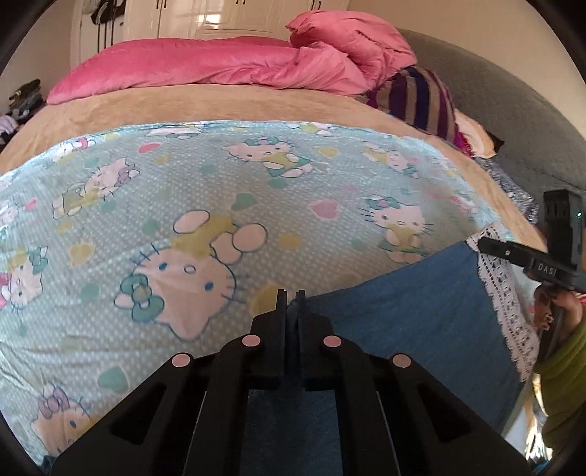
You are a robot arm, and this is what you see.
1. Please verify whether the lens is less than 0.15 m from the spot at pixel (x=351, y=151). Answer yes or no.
no
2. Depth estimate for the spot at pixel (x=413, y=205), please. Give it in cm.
28.2 cm
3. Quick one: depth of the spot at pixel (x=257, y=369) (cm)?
6.6 cm
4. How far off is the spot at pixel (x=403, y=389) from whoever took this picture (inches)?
2.0 in
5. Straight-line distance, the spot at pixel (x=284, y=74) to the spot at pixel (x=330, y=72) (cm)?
16.1 cm
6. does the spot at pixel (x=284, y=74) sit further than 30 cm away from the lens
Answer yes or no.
yes
